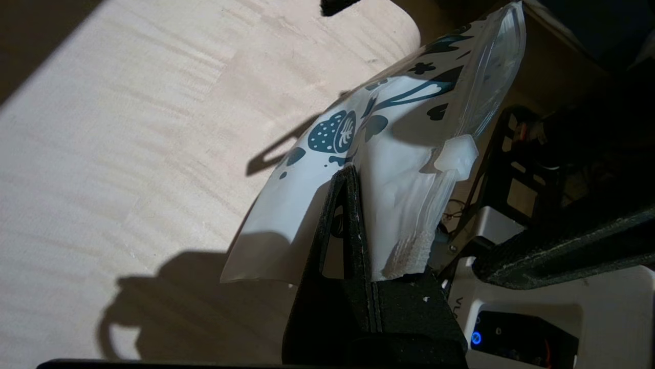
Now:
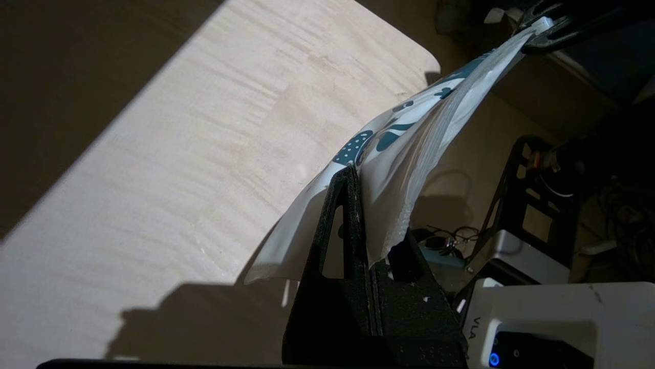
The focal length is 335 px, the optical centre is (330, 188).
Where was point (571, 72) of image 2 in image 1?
[559, 37]
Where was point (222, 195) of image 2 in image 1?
[156, 187]
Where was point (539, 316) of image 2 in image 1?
[523, 298]
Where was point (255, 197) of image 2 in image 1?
[197, 187]
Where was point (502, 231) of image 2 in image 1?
[486, 208]
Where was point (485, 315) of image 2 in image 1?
[468, 296]
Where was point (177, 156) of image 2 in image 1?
[97, 141]
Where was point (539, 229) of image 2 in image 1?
[523, 203]
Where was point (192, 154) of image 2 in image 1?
[116, 138]
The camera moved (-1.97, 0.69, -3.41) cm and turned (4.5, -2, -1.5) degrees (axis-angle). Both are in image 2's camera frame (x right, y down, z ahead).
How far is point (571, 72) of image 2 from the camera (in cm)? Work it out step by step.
Same point in image 1: (559, 37)
Lens distortion: small
Without the rotation = (559, 37) rotated by (-4.5, 2, 1.5) degrees = (573, 70)
Shift in x = 573 − 571 = 2 px, too small to triangulate
Depth by eye ≈ 109.5 cm
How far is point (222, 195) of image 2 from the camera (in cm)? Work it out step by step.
Same point in image 1: (156, 187)
Lens distortion: small
Without the rotation = (156, 187) rotated by (-4.5, 2, 1.5) degrees = (170, 209)
Shift in x = 170 − 222 = -52 px
Pixels from centre = 170 − 330 = -160 px
Depth = (focal length × move right − pixels from centre × move ahead) / shift = (335 × (-1.97) − (-160) × (-3.41)) / (-52) = (-659.95 − 545.6) / (-52) = -1205.55 / (-52) = 23.2 cm
